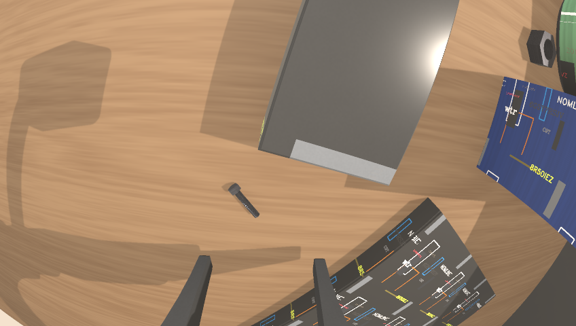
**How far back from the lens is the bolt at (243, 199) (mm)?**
105 mm.

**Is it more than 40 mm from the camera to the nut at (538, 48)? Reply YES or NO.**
YES.

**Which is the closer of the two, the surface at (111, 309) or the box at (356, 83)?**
The box at (356, 83).

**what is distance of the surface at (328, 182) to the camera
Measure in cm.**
10.8 cm.

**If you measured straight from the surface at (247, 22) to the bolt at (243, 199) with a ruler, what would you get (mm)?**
71 mm.

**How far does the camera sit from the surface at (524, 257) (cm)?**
15.9 cm.

